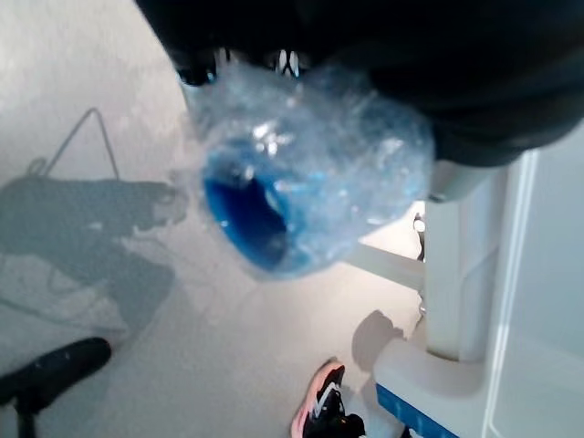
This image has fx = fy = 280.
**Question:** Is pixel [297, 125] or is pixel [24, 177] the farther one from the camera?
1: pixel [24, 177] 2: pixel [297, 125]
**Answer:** 1

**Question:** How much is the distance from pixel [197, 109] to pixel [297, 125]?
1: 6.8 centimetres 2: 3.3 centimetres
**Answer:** 2

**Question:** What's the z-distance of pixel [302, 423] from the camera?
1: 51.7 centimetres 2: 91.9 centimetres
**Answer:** 2

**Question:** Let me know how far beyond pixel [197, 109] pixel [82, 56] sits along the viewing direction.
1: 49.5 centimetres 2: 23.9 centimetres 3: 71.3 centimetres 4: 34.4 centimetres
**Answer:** 4

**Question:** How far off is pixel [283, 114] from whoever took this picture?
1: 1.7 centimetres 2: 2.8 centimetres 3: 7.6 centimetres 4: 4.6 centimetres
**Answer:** 3

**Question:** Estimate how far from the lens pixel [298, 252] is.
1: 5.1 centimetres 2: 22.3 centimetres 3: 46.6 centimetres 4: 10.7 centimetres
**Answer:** 4

